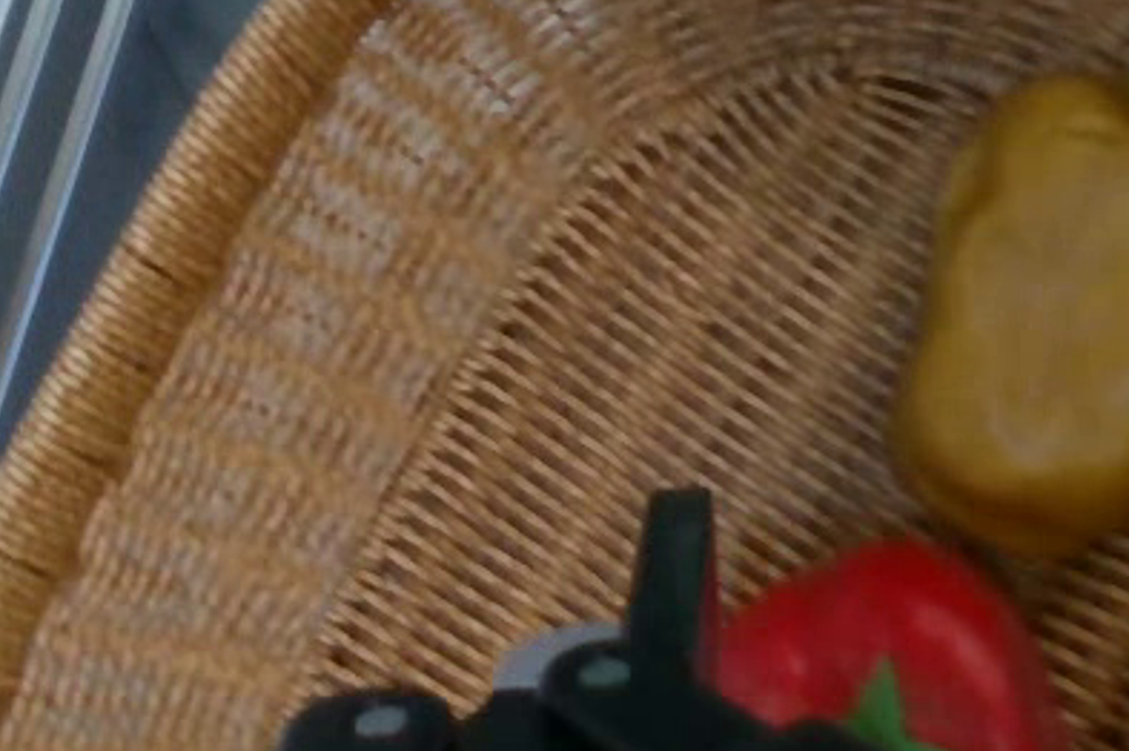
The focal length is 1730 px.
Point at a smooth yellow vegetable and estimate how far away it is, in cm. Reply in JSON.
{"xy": [1090, 216], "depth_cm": 30.9}
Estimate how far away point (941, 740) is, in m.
0.287
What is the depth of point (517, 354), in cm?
39.1
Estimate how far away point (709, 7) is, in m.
0.384
